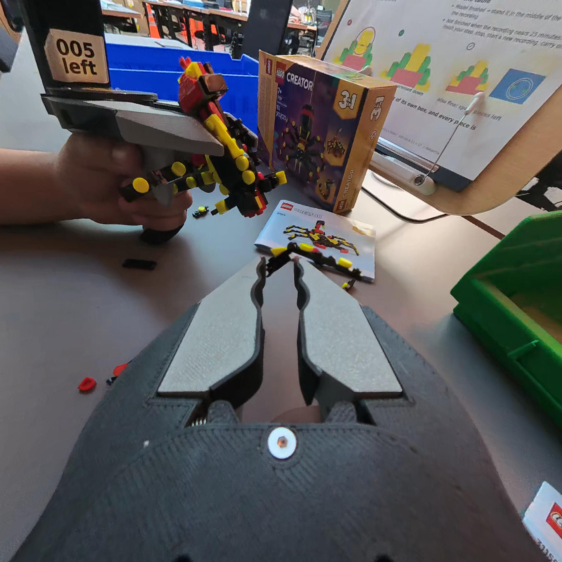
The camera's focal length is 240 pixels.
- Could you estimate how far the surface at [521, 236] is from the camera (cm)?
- 17.7 cm.
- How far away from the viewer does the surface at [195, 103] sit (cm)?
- 12.8 cm.
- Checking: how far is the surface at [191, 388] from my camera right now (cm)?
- 6.4 cm.
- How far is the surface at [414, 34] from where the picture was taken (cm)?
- 27.6 cm.
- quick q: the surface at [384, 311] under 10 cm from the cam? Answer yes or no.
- No.
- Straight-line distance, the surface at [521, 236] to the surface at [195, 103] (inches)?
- 9.4 in.
